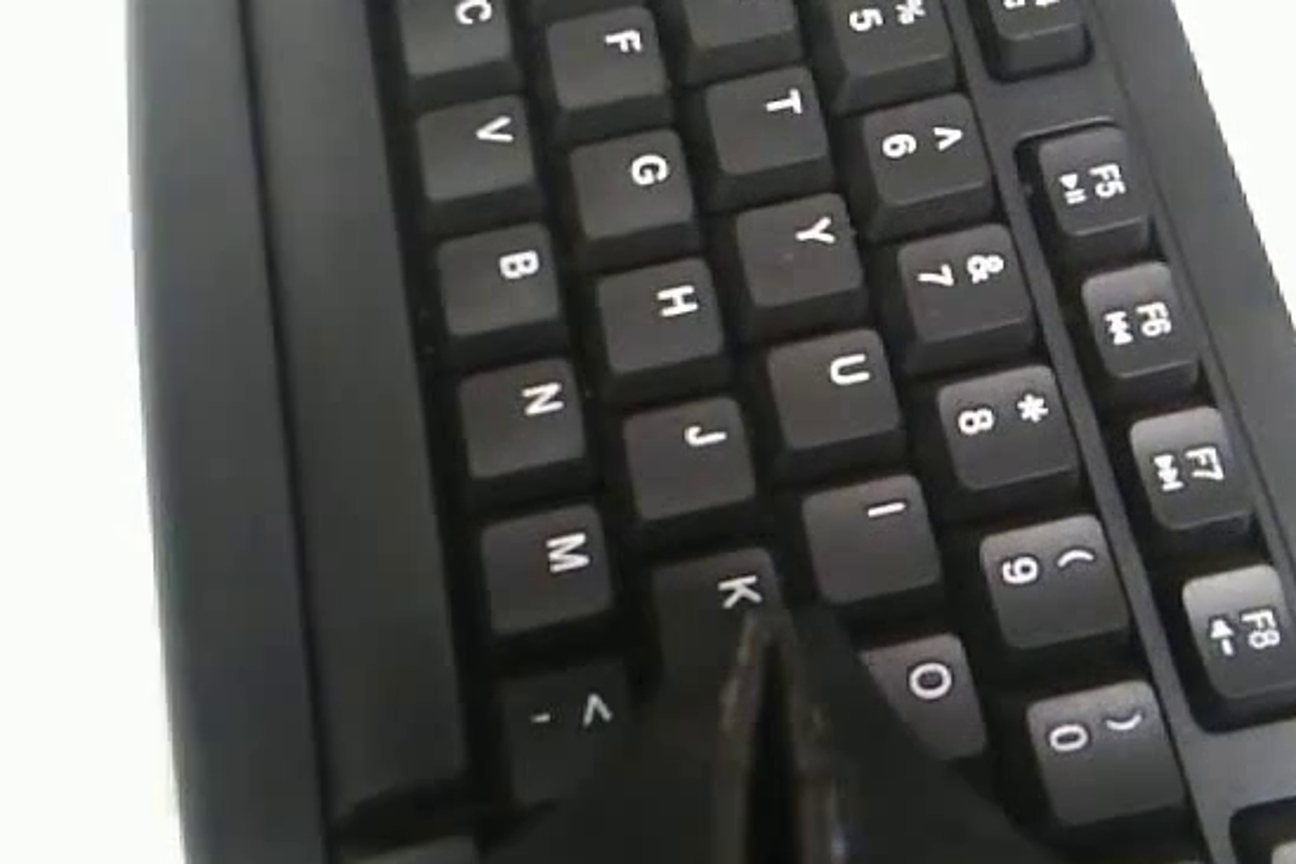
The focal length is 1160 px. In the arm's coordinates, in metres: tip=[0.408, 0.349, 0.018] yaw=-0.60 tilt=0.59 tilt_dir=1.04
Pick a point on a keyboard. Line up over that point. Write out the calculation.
Keyboard: at (636, 194)
Going straight down, the gripper lands at: (769, 756)
Gap right in the image: about -0.017 m
Gap up in the image: about 0.068 m
Image right, in the arm's axes = (cos(yaw), sin(yaw)) = (cos(-0.60), sin(-0.60)) = (0.825, -0.565)
Image up, in the arm's axes = (-sin(yaw), cos(yaw)) = (0.565, 0.825)
Move = gap right * image right + gap up * image up = -0.017 * (0.825, -0.565) + 0.068 * (0.565, 0.825) = (0.024, 0.066) m
Target = tip + move = (0.408, 0.349) + (0.024, 0.066) = (0.432, 0.415) m
Distance to move = sqrt(0.024^2 + 0.066^2) = 0.070 m
Lined up before the move (within 0.02 m)? 0.070 >= 0.02, so no
